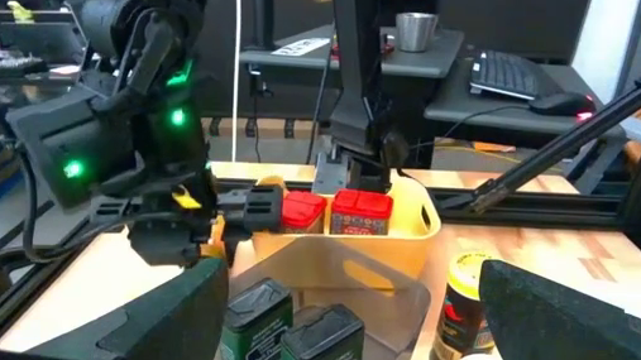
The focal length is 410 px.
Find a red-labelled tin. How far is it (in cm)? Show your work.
Position in the image: (360, 207)
Endpoints: (331, 211), (389, 214)
Size in pixels = √((389 - 331)² + (214 - 211)²) = 58 px
Actual size ≈ 6.3 cm
Distance = focal length × actual size / size in pixels = 410 × 6.3 / 58 = 44.5 cm
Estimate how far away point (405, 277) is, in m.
0.353
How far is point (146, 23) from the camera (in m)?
0.268
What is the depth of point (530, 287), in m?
0.085
